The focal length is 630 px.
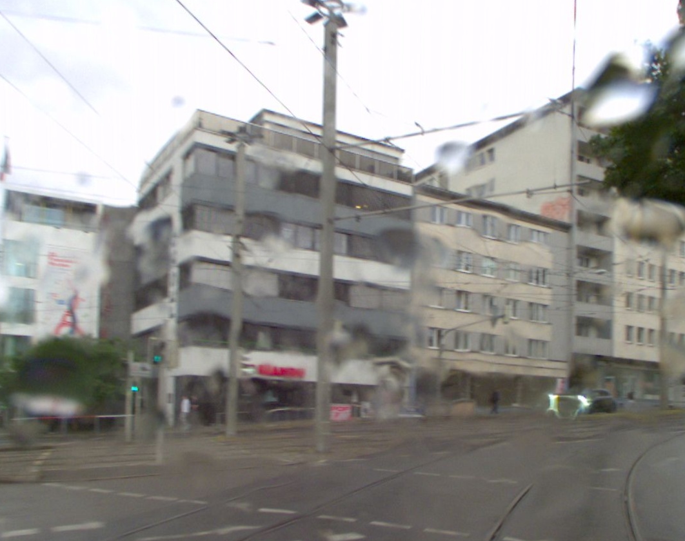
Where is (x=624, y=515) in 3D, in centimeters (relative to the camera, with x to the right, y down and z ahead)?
(349, 299, 753)

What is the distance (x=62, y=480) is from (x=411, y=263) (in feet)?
109

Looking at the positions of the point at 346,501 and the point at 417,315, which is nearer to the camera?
the point at 346,501

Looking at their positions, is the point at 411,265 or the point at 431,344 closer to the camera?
the point at 411,265

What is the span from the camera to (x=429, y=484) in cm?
994

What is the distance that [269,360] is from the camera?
3518cm

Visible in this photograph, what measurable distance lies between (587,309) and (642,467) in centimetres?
4059

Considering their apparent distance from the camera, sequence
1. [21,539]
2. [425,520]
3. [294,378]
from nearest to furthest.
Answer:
[21,539] → [425,520] → [294,378]

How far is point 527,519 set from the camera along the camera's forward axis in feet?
24.0

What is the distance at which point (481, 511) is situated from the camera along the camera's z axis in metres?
7.71

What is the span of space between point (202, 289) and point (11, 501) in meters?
25.8

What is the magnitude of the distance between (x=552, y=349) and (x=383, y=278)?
1636 cm

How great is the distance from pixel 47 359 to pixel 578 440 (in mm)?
28464

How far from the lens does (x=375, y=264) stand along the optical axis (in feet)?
133

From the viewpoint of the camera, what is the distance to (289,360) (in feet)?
118

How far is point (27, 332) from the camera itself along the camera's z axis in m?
40.3

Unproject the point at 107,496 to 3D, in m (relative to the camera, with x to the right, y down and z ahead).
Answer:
(-3.53, 3.31, 8.75)

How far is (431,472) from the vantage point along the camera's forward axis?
11.3 meters

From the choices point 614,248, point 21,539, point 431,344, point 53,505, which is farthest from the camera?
point 614,248

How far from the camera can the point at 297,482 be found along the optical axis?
1004cm

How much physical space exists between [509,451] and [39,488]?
1033 centimetres

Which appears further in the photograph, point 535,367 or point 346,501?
point 535,367

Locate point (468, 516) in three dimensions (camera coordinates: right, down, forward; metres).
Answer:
(1.57, 2.99, 7.43)
